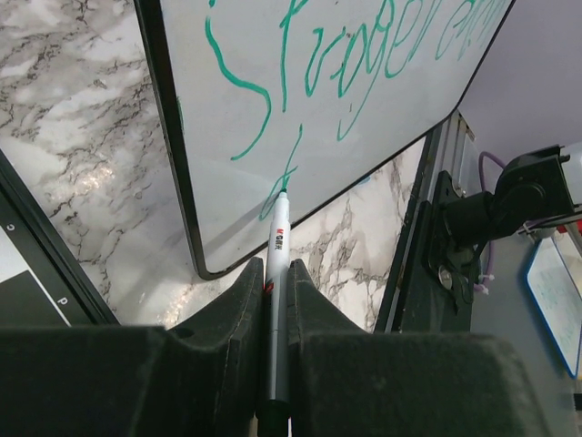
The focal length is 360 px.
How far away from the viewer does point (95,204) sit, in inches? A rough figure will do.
Around 7in
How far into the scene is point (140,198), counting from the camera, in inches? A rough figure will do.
Around 8in
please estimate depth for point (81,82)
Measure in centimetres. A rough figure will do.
Around 20cm
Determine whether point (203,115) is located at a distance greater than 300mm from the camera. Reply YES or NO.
NO
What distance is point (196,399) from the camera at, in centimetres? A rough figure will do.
Around 4cm
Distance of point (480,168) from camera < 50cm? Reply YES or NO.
NO
